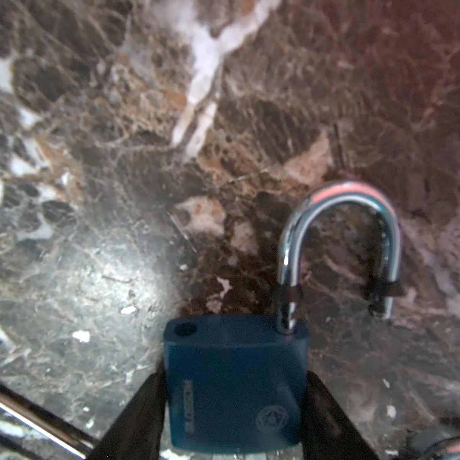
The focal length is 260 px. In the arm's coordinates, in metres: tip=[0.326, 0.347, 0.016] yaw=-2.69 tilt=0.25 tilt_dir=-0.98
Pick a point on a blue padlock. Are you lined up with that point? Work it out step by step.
Blue padlock: pixel (236, 358)
Going straight down, the gripper lands at: (226, 384)
Gap right in the picture ≈ 0.003 m
Gap up in the picture ≈ 0.021 m
Picture right, in the arm's axes = (cos(yaw), sin(yaw)) = (cos(-2.69), sin(-2.69)) = (-0.900, -0.436)
Picture up, in the arm's axes = (-sin(yaw), cos(yaw)) = (0.436, -0.900)
Move = gap right · picture right + gap up · picture up = 0.003 · (-0.900, -0.436) + 0.021 · (0.436, -0.900) = (0.006, -0.020) m
Goal = tip + move = (0.326, 0.347) + (0.006, -0.020) = (0.332, 0.327) m
Distance to move = √(0.006² + (-0.020)²) = 0.021 m
Lined up (within 0.02 m)? 0.021 ≥ 0.02, so no
